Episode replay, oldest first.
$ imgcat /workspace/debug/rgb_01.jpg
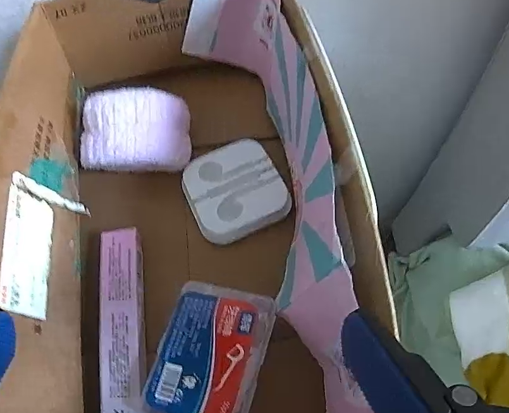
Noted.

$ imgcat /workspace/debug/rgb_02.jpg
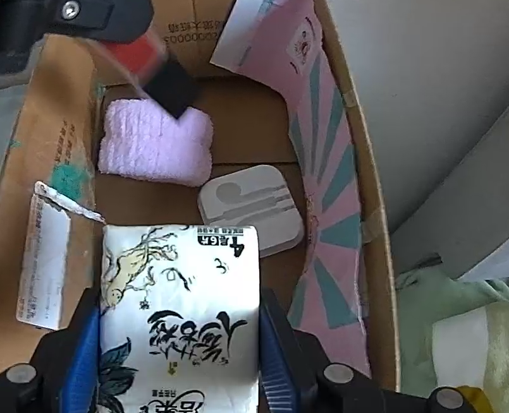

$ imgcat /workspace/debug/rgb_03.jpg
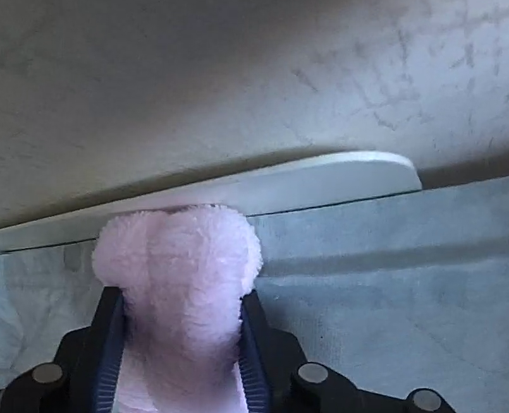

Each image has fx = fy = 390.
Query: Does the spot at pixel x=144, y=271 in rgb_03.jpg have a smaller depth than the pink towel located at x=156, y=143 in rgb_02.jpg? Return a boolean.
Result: True
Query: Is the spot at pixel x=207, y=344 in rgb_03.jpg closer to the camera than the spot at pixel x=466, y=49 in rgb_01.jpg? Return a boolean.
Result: True
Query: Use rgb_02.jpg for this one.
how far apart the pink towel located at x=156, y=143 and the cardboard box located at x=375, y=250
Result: 14.6 centimeters.
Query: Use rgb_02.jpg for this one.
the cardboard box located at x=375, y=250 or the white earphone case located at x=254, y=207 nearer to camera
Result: The cardboard box.
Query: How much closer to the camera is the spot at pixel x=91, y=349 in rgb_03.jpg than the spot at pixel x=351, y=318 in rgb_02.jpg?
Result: 6.9 centimeters.
